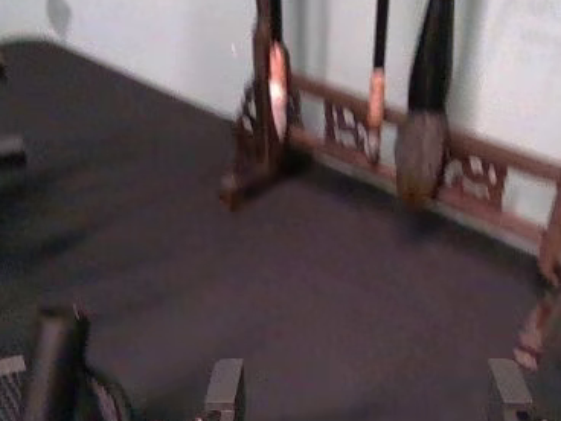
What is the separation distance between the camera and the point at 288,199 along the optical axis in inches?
19.46

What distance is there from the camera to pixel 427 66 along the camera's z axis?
32.7 cm

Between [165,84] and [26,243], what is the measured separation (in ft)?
0.910

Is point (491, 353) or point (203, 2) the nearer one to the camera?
point (491, 353)

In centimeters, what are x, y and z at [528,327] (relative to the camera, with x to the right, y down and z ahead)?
(14.7, 6.9, 34.6)

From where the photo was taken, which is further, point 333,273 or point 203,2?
point 203,2

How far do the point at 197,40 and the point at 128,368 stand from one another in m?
0.356

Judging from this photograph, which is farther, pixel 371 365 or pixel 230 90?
pixel 230 90

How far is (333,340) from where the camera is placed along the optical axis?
0.371 metres

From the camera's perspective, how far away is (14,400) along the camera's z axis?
0.824 feet

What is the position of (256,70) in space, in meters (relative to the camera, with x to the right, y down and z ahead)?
(-0.017, -0.104, 0.445)

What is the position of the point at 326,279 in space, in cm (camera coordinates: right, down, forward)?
(3.3, 4.8, 41.6)

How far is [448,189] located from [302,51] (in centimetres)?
19.2

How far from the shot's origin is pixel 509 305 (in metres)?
0.385

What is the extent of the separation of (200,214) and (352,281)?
0.141 meters

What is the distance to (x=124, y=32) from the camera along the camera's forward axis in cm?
69.4

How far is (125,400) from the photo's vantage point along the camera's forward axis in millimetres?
230

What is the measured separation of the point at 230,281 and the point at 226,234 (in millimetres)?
52

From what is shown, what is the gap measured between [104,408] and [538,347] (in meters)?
0.238

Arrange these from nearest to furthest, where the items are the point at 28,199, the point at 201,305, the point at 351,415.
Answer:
the point at 351,415, the point at 201,305, the point at 28,199

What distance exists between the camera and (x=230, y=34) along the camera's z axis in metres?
0.565

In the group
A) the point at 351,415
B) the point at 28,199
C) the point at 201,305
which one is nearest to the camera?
the point at 351,415

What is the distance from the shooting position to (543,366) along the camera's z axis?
34.3 centimetres
